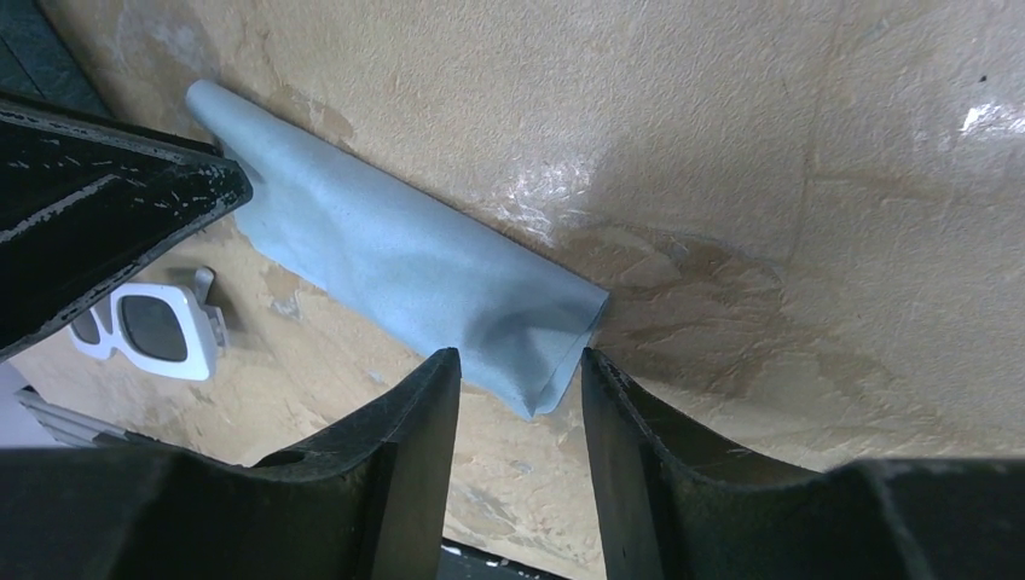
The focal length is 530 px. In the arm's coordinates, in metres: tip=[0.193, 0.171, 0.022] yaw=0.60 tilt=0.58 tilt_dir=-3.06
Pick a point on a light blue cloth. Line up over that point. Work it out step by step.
Light blue cloth: at (453, 289)
Where the gripper would land: (536, 365)
Offset right in the image ≈ -0.026 m
Offset up in the image ≈ 0.021 m
Image right, in the arm's axes = (cos(yaw), sin(yaw)) = (cos(0.60), sin(0.60)) = (0.825, 0.565)
Image up, in the arm's axes = (-sin(yaw), cos(yaw)) = (-0.565, 0.825)
Move = offset right × image right + offset up × image up = -0.026 × (0.825, 0.565) + 0.021 × (-0.565, 0.825) = (-0.033, 0.003) m
Goal = tip + move = (0.193, 0.171) + (-0.033, 0.003) = (0.160, 0.174) m
Length of the move = √((-0.033)² + 0.003²) = 0.033 m
Lined up already (within 0.02 m)? 0.033 ≥ 0.02, so no
